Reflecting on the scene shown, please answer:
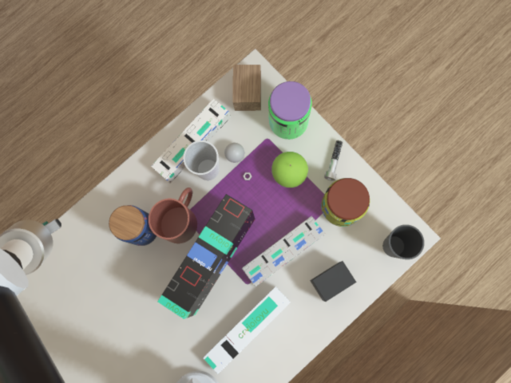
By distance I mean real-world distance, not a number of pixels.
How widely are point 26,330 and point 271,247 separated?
55.4 centimetres

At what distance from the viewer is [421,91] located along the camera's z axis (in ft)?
6.915

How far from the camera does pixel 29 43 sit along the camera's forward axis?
220.5cm

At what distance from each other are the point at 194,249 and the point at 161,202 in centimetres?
12.6

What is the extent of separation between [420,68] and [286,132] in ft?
4.032

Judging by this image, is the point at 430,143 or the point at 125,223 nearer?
the point at 125,223

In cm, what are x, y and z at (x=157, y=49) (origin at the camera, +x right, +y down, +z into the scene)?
(-39.7, -57.5, 217.9)

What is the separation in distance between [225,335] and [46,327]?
14.85 inches

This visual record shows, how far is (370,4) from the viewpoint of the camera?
2.179m

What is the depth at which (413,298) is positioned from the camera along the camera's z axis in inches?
77.68

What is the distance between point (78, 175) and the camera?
2100 millimetres

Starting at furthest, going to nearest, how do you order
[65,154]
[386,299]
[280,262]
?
[65,154] > [386,299] > [280,262]

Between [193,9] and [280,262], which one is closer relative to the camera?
[280,262]

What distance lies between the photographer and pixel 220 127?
3.832 feet

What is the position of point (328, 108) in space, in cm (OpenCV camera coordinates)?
(28.7, -32.8, 211.0)

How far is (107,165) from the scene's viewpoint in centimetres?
210.3

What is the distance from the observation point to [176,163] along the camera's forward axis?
1.121m
